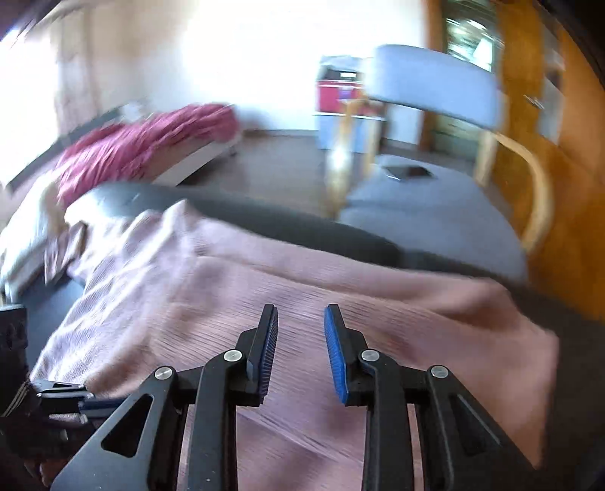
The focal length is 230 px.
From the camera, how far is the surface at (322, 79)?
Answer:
Approximately 146.9cm.
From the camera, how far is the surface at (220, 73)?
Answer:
Approximately 190.0cm.
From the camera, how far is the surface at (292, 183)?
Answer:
Approximately 148.8cm.
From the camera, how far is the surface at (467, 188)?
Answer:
Approximately 54.1cm.
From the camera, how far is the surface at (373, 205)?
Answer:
Approximately 47.4cm.
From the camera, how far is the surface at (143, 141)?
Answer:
Approximately 98.3cm.
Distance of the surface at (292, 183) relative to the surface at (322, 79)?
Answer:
Best guess: 94.5cm.
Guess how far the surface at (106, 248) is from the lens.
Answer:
Estimated at 28.0cm.
